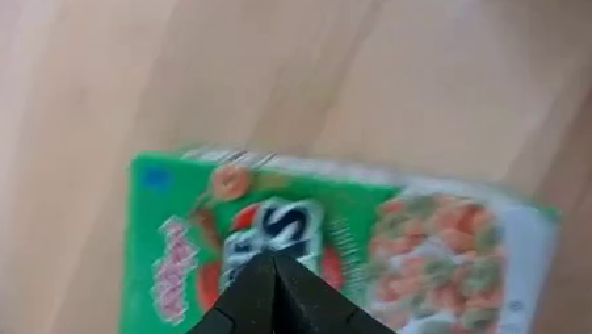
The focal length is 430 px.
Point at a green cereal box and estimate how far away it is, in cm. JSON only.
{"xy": [428, 245], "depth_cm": 12.6}
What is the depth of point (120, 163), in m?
0.18
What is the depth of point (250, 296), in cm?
7.9
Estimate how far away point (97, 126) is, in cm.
18.0
